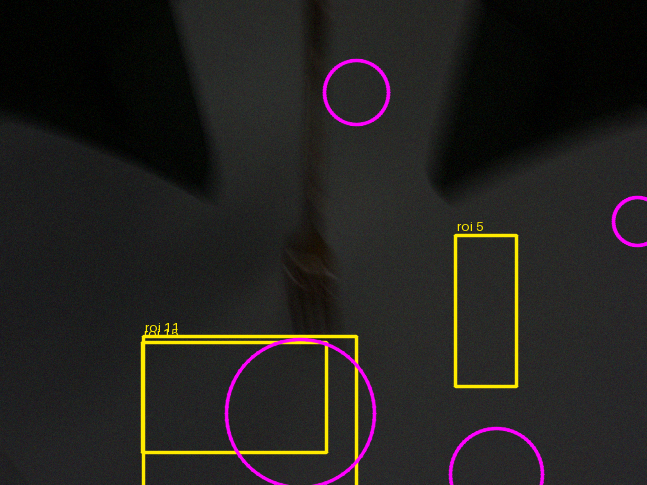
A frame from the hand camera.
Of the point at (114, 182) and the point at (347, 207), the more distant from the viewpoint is the point at (347, 207).
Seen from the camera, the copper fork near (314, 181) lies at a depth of 223 mm.
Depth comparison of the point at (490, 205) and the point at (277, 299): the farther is the point at (490, 205).
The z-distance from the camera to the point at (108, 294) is 183 mm.
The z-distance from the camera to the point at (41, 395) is 170 mm.
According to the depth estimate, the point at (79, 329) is 178 mm from the camera.
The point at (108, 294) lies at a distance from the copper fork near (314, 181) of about 118 mm.
